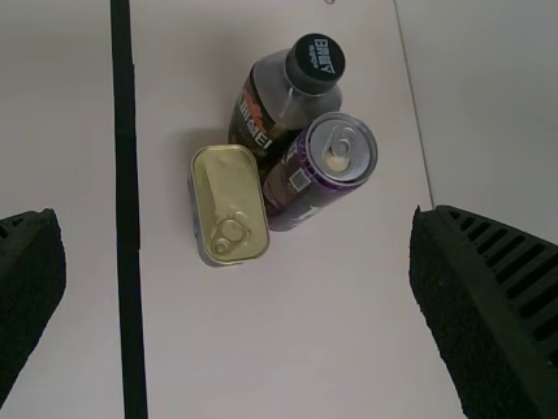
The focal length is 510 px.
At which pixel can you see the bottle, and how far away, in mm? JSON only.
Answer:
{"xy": [276, 106], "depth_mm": 377}

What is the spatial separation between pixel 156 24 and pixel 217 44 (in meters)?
0.06

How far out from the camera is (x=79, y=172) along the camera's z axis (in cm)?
44.3

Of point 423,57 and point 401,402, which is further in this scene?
point 423,57

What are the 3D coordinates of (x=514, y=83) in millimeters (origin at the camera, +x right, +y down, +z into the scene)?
(203, -108, 437)

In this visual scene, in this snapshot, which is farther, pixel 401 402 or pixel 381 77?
pixel 381 77

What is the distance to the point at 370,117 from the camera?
55.1 centimetres

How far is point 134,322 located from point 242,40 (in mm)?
297

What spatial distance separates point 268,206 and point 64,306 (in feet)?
0.61

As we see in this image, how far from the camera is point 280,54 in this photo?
37.8cm

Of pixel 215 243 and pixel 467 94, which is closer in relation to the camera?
pixel 215 243

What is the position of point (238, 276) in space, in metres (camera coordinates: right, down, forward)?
(-0.036, 0.060, 0.464)

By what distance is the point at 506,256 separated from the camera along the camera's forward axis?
9.1 cm

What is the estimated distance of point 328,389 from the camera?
0.46 m

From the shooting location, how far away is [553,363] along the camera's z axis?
0.07 metres

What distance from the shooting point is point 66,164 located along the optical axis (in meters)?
0.44

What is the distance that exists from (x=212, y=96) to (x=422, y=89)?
0.23 metres

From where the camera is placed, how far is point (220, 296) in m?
0.45
